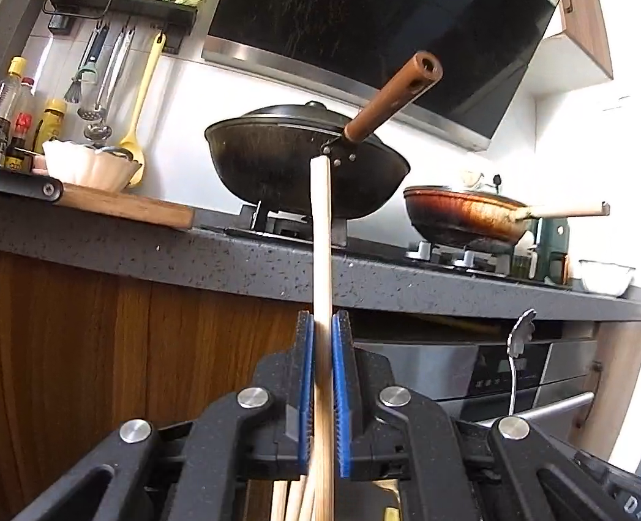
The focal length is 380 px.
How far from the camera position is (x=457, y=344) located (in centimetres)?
44.3

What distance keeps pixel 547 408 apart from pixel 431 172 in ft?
2.544

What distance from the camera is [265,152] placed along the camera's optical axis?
508 mm

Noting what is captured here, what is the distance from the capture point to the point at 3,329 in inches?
9.74

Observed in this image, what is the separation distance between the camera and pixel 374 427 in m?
0.077

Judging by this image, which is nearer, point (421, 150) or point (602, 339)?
point (602, 339)

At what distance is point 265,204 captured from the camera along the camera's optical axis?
576 mm

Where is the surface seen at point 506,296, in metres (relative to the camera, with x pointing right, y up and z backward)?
(0.230, -0.047, -0.427)

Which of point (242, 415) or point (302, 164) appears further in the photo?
point (302, 164)

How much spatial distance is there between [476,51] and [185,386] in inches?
41.32

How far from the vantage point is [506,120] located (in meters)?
1.194

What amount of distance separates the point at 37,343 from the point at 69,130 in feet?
2.018

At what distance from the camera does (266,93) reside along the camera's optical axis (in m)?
0.873

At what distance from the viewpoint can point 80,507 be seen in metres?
0.049

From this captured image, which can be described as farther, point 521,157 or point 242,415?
point 521,157

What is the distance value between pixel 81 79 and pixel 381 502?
976mm

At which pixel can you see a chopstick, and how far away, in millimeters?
(322, 261), 136 millimeters

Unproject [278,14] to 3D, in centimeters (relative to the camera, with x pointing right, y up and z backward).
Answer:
(-9.6, 56.2, -72.9)
